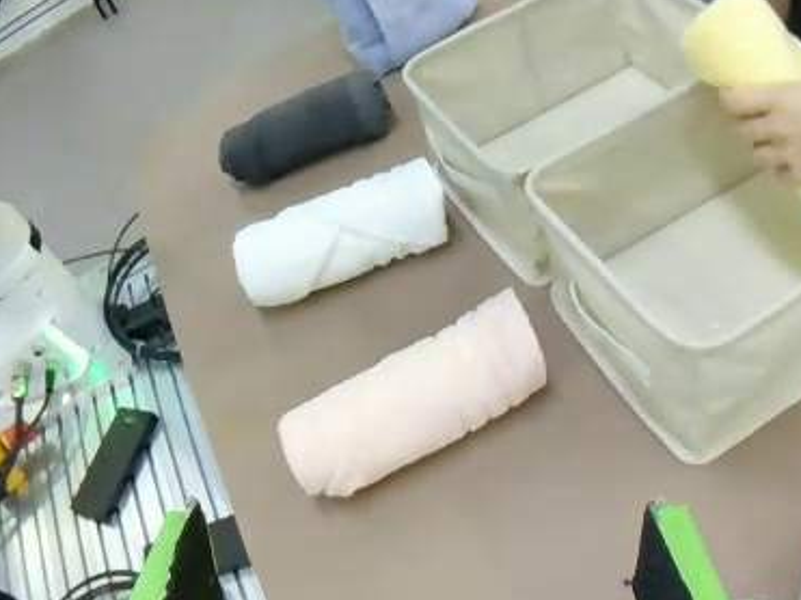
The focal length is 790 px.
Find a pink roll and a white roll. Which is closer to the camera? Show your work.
Pink roll: pixel (439, 389), depth ≈ 59.1 cm
White roll: pixel (324, 240), depth ≈ 73.3 cm
Compare the depths: 59.1 < 73.3
Closer to the camera: pink roll
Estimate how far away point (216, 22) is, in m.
3.179
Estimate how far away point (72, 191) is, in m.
2.732
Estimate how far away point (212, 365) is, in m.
0.764
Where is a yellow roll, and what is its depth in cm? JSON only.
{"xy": [737, 44], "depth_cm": 49.2}
